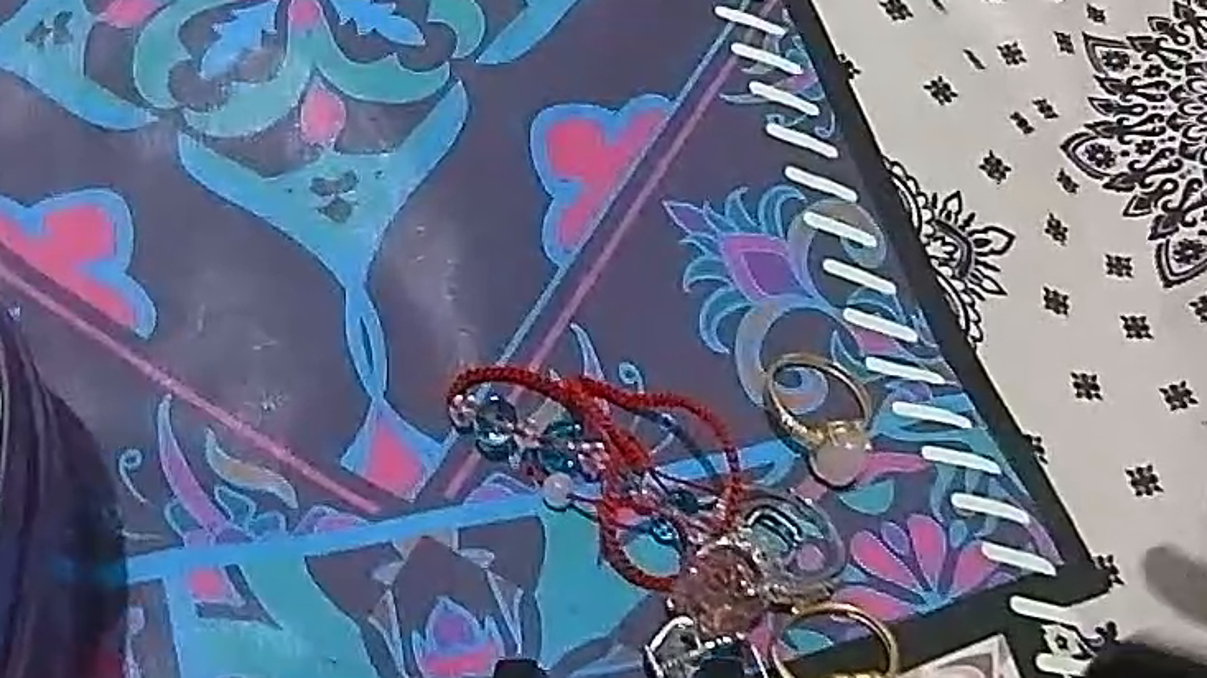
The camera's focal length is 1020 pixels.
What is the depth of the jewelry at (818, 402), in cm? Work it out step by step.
Actual span ~ 2.3 cm
Edge pixels: (784, 357), (867, 467)
Span in pixels = sqrt((867 - 784)**2 + (467 - 357)**2) = 138 px
Depth = focal length * actual span / span in pixels = 1020 * 2.3 / 138 = 17.0 cm
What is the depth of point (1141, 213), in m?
0.204
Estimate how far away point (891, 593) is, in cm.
14.8
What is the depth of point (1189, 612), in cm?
15.4
